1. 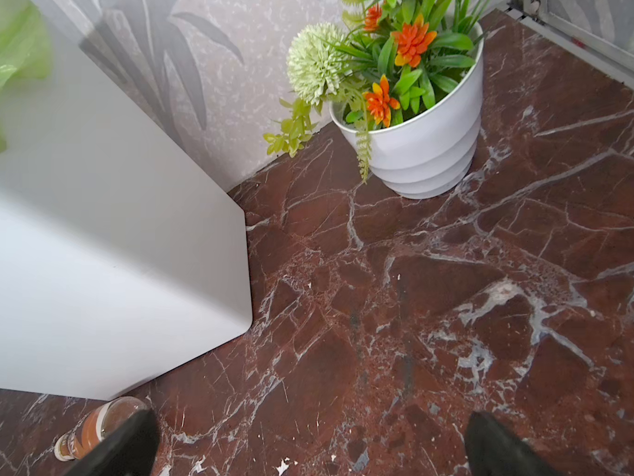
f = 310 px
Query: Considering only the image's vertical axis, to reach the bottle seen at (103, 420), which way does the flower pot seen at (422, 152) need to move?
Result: down
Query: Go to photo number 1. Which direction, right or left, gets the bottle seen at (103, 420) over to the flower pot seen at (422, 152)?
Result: right
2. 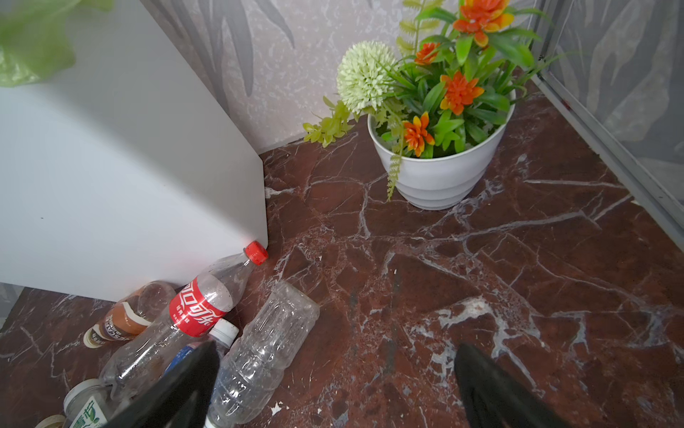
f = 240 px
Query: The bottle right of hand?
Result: no
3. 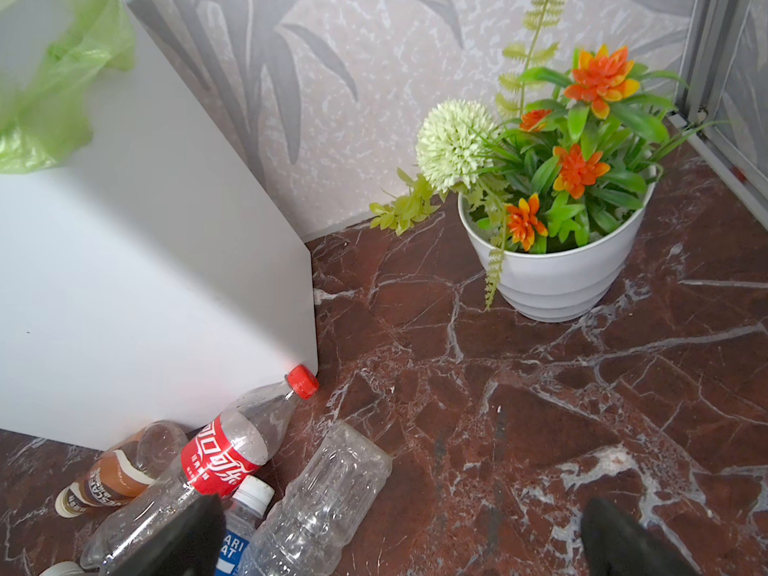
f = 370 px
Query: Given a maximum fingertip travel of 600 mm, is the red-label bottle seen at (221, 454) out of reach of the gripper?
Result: no
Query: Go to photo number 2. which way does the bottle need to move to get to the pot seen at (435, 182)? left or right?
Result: right
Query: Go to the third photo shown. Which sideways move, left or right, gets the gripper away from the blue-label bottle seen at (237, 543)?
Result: right
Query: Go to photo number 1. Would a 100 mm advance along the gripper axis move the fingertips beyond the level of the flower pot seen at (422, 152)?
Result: no
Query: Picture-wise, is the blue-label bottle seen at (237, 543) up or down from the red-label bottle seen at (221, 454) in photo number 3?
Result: down
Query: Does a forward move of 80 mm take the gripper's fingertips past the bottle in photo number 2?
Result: no
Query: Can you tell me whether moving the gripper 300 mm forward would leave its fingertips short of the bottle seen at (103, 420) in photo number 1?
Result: no
